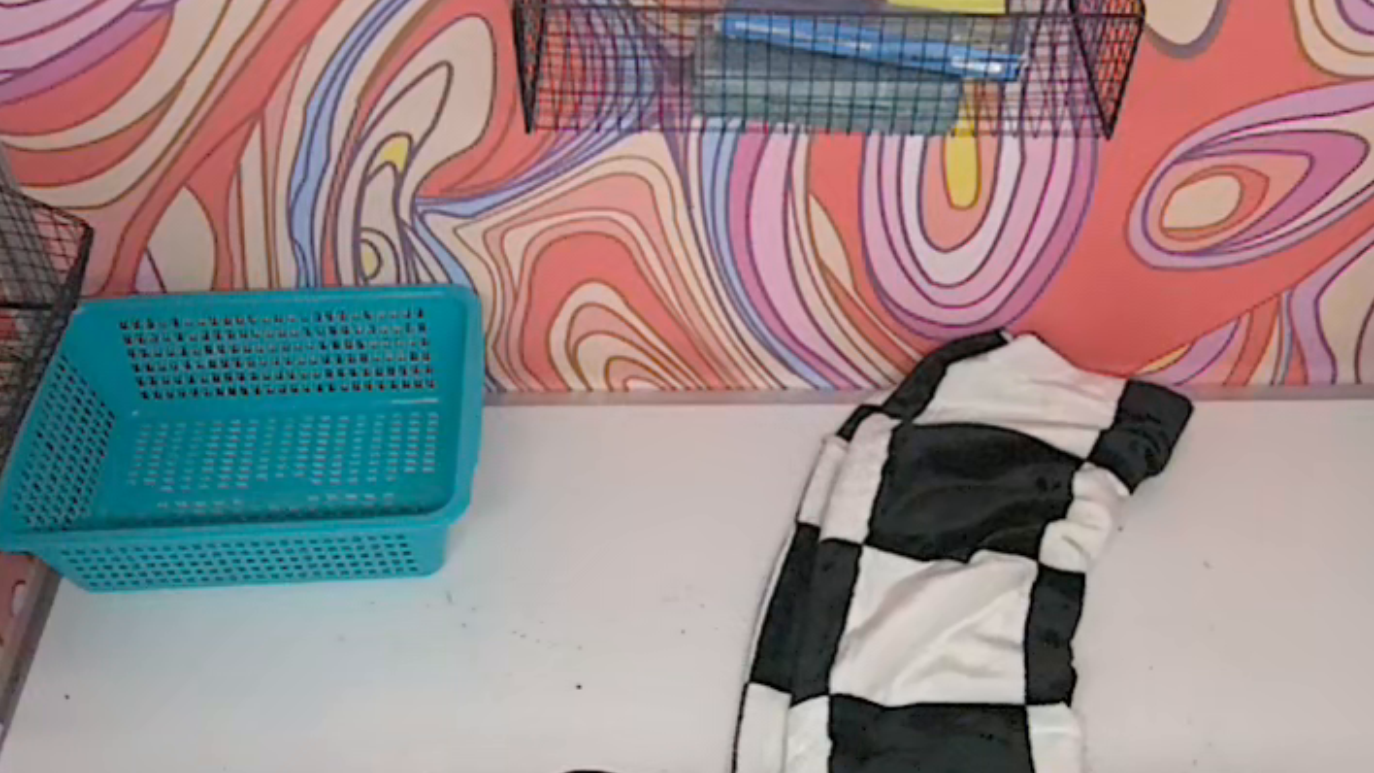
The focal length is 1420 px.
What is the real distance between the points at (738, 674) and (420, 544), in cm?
25.4
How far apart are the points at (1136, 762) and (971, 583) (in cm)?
17.5
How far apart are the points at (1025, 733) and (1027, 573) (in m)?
0.139
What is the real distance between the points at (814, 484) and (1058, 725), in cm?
28.3
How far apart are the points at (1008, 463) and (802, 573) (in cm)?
19.6
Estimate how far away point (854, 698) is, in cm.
101.0
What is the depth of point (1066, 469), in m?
1.131
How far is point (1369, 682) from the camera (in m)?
1.041
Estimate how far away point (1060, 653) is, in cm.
105.2
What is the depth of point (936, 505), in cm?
110.9
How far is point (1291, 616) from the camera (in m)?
1.088
